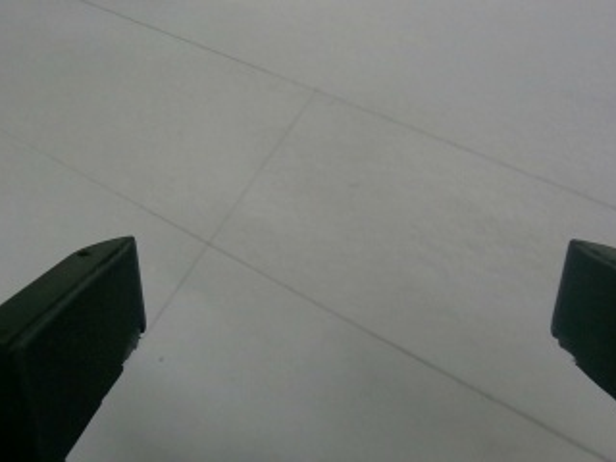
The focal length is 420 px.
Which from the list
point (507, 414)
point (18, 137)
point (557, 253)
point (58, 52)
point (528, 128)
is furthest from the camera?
point (58, 52)

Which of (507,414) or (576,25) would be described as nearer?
(507,414)

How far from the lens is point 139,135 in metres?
0.204

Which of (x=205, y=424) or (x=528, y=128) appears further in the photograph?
(x=528, y=128)

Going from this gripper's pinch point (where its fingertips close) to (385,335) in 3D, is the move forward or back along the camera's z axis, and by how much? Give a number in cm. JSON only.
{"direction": "forward", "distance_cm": 4.6}

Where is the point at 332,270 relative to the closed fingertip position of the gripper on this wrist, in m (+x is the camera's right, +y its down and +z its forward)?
(0.001, 0.010, 0.058)

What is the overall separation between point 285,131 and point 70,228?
4.23 inches

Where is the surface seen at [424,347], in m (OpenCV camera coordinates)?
(0.043, 0.043, 0.155)

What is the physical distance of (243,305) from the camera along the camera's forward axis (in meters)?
0.167

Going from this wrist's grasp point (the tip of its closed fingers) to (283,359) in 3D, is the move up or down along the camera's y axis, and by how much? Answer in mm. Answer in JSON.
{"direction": "down", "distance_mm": 42}

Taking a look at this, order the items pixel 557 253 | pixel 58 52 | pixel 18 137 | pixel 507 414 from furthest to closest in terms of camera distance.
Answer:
pixel 58 52, pixel 18 137, pixel 557 253, pixel 507 414

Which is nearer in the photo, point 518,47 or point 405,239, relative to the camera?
point 405,239

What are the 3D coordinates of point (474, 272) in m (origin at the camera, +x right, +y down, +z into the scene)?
(0.066, 0.016, 0.165)

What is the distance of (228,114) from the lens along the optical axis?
0.206 metres

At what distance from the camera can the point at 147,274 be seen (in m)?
0.176

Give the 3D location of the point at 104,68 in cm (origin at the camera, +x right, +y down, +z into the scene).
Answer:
(-11.0, -8.8, 22.4)

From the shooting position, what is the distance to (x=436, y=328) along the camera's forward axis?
158mm

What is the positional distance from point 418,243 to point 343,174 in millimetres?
45

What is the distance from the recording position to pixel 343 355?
15.7 centimetres

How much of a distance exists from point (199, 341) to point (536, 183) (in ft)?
0.506

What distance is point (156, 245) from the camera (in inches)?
7.11

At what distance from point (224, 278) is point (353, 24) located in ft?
0.497

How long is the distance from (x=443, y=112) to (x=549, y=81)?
5.4 cm

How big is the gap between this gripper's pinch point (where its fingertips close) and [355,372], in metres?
0.062

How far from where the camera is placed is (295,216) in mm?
181

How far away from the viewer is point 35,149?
206 millimetres

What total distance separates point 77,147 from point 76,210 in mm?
36
